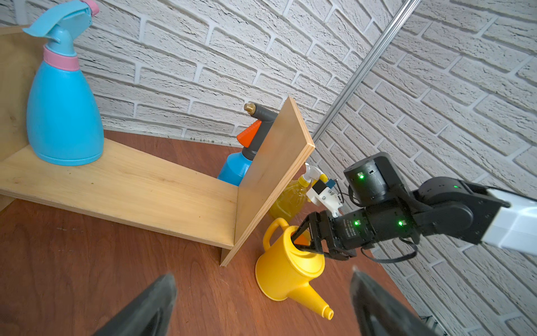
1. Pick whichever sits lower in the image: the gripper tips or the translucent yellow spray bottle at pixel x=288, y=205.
The gripper tips.
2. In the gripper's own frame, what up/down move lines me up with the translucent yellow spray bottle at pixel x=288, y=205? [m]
Down by 0.218 meters.
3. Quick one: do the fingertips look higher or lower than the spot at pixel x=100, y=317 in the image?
Higher.
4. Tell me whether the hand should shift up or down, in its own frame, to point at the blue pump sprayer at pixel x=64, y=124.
Up.
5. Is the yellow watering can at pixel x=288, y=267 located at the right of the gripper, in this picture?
Yes.
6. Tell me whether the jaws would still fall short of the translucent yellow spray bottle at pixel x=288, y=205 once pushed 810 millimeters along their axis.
No.
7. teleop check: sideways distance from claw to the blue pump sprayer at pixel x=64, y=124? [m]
Left by 0.271 meters.
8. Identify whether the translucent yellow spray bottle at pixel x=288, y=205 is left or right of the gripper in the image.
Right.
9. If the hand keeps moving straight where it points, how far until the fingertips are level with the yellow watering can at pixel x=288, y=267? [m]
Approx. 0.166 meters.
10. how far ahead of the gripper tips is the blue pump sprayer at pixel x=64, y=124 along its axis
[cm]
Approx. 19.4 centimeters.
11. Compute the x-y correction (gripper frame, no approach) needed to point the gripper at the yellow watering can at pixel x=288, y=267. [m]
Right by 0.043 meters, then down by 0.203 meters.
